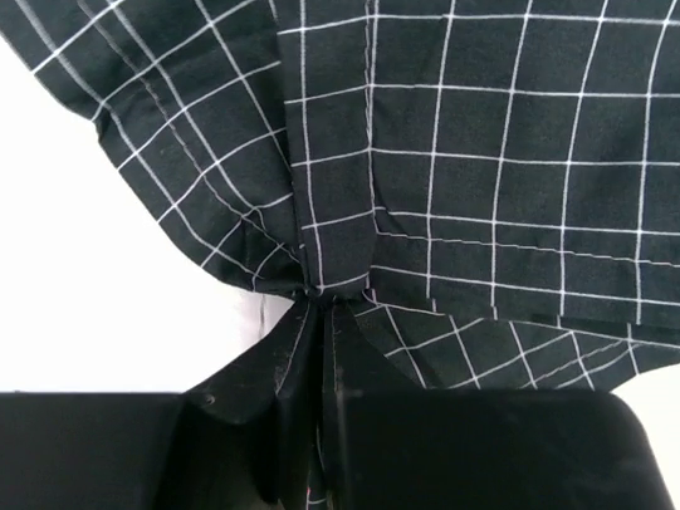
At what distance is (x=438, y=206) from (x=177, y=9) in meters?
0.085

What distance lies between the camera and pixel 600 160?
13.7cm

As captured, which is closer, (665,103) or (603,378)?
(665,103)

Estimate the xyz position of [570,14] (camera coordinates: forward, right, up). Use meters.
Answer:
(0.127, 0.060, 0.063)

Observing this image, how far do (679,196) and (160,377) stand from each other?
16.0cm

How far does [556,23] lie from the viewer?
127mm

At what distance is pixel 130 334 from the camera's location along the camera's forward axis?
14.5 centimetres

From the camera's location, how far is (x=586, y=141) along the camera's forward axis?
0.445 ft

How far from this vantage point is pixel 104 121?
130mm

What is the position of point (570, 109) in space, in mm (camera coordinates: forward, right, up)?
(133, 63, 40)

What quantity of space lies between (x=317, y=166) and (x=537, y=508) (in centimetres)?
11.2

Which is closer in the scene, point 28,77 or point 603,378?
point 28,77

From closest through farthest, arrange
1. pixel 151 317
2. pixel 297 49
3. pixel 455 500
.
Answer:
pixel 455 500 → pixel 297 49 → pixel 151 317

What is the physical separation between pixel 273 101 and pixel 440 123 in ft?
0.152

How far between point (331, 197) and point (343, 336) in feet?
0.144

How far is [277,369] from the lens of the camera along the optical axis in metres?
0.088

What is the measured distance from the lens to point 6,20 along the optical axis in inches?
4.45

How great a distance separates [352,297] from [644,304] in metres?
0.085

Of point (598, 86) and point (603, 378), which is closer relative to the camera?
point (598, 86)

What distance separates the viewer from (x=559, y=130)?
13.4 cm

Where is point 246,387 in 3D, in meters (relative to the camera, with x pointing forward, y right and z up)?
(0.079, -0.015, -0.021)

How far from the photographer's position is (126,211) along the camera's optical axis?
137 mm

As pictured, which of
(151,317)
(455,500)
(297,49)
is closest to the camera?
(455,500)
